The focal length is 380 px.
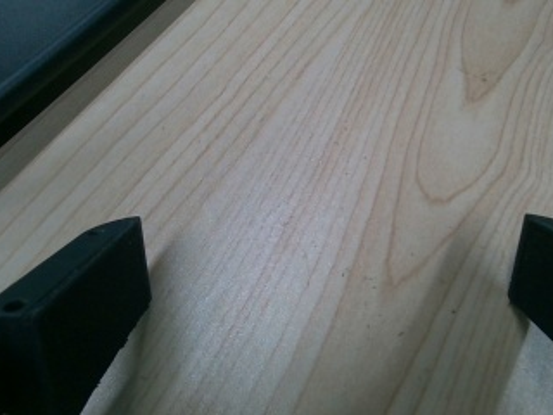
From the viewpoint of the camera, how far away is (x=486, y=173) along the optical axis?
13.0 centimetres

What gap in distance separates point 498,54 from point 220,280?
147 mm

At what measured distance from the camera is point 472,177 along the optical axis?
129 millimetres

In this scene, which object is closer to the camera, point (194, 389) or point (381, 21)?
point (194, 389)

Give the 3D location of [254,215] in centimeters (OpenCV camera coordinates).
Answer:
(-0.7, 0.3, 12.5)

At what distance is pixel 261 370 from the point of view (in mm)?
104

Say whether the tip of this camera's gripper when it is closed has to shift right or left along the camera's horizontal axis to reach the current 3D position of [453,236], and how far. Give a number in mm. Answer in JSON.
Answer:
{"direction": "right", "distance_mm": 44}

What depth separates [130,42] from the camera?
163 mm

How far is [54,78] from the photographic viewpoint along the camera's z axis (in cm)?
13.7

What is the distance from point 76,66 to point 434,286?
0.155 metres

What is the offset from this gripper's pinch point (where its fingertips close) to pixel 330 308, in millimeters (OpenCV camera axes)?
(3, 22, -2)

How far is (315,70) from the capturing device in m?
0.153

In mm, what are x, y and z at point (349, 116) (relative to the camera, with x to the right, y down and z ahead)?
(28, -35, 142)

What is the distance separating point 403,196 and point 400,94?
0.046 metres

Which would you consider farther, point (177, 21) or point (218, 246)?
point (177, 21)

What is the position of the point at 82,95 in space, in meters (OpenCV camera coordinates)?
(-0.077, -0.044, 0.150)

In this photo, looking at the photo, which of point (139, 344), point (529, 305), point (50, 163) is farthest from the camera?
point (50, 163)

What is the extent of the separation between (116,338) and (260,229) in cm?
5.6

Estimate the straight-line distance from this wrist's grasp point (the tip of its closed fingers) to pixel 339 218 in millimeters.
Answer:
13

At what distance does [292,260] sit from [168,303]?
0.040 m

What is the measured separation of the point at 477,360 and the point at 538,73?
0.395 feet

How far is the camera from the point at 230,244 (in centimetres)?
12.1

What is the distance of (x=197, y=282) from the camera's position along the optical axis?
11.6cm

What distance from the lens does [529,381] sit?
10.0 cm

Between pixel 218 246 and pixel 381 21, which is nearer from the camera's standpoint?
pixel 218 246

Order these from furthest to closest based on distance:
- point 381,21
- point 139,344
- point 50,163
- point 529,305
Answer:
point 381,21 → point 50,163 → point 139,344 → point 529,305

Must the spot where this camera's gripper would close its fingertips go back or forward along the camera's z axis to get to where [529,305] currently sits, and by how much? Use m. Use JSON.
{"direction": "back", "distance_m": 0.027}
